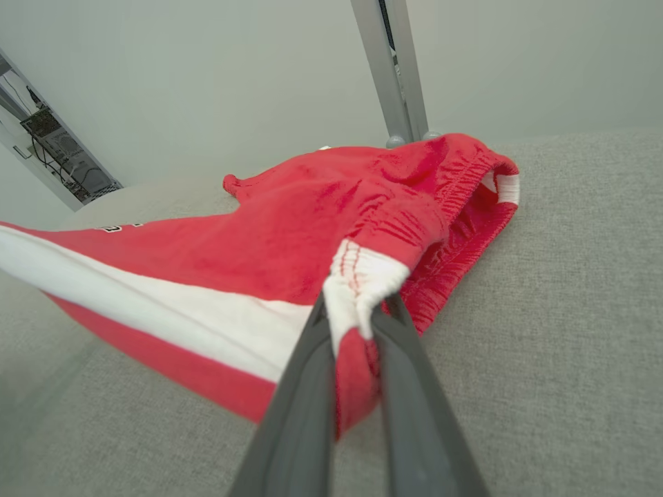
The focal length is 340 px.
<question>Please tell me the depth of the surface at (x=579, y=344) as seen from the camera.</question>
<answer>14.6 cm</answer>
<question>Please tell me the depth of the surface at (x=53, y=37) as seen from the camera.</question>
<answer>78.2 cm</answer>
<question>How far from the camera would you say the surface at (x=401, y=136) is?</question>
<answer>63.1 cm</answer>
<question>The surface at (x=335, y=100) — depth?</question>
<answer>63.1 cm</answer>
